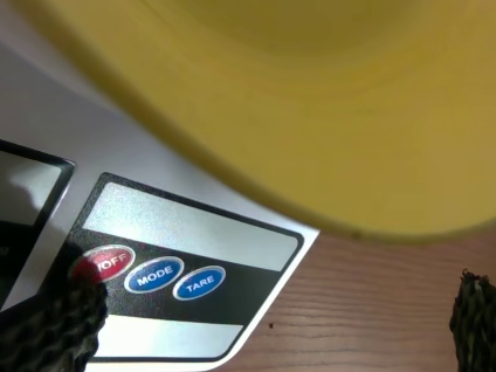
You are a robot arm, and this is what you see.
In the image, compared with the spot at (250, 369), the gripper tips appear higher.
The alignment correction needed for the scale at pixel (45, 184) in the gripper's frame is 4.7 centimetres to the left and 3.5 centimetres up.
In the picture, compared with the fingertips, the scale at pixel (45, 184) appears higher.
